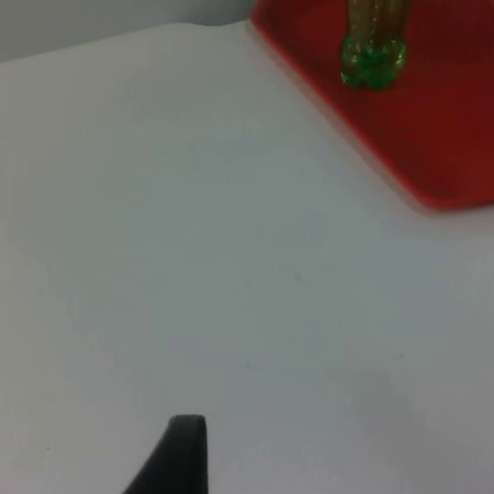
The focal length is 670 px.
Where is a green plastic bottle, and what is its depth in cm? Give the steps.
Location: (372, 49)
Edges: (342, 41), (406, 45)
Size in pixels = sqrt((406 - 342)^2 + (45 - 41)^2) = 64 px
Physical size: about 5.8 cm
Depth = focal length * physical size / size in pixels = 670 * 5.8 / 64 = 60.7 cm
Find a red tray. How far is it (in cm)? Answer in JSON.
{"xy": [470, 128], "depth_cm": 59.6}
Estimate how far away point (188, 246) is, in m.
0.532
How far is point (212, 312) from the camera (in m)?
0.489
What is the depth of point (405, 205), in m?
0.546
